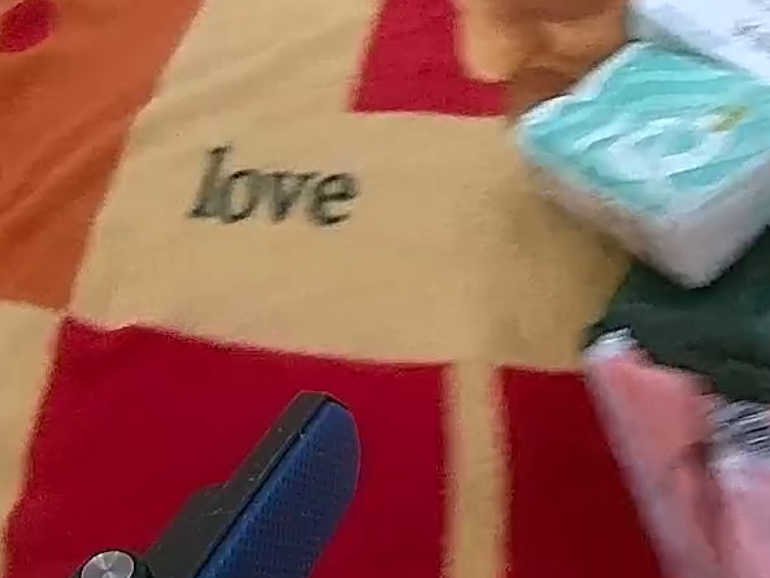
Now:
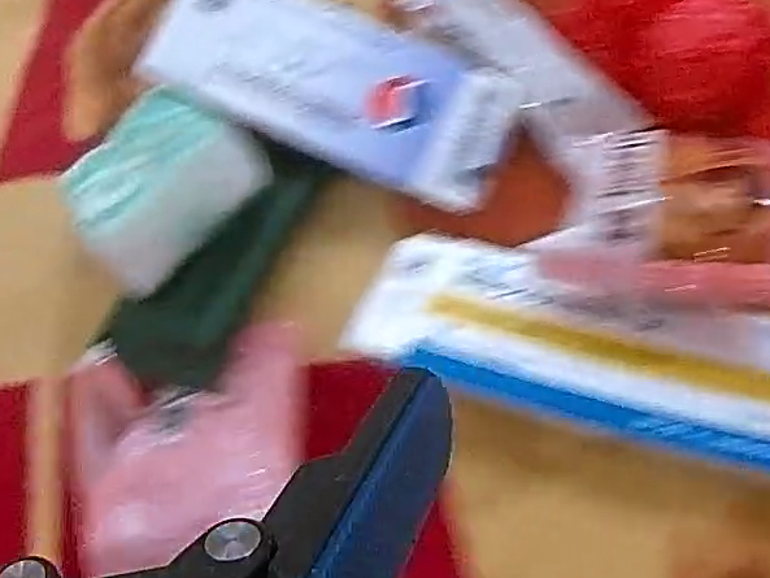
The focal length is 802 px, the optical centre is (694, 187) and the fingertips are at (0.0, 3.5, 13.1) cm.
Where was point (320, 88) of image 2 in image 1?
out of view
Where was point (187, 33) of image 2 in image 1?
out of view
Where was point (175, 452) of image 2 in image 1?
out of view
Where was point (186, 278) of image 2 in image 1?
[739, 271]
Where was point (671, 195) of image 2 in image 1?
out of view
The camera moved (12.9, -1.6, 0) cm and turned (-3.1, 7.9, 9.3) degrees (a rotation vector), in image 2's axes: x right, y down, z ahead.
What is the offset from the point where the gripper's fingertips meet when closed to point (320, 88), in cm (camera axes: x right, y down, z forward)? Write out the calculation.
Match in image 1: out of view, so can't triangulate
Depth by eye ≈ 22.8 cm
Right of the camera ≈ -11.6 cm
Down from the camera ≈ -3.0 cm
Offset = (right, down, depth) - fingertips = (-11.6, -3.0, 22.8) - (0.0, 3.5, 13.1) = (-11.6, -6.5, 9.7) cm
Is that point where the fingertips would close? no
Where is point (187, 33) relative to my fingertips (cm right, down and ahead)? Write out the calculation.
Match in image 1: out of view, so can't triangulate
Depth by eye ≈ 22.2 cm
Right of the camera ≈ -16.7 cm
Down from the camera ≈ -5.1 cm
Offset = (right, down, depth) - fingertips = (-16.7, -5.1, 22.2) - (0.0, 3.5, 13.1) = (-16.7, -8.6, 9.1) cm
Is that point where the fingertips would close? no
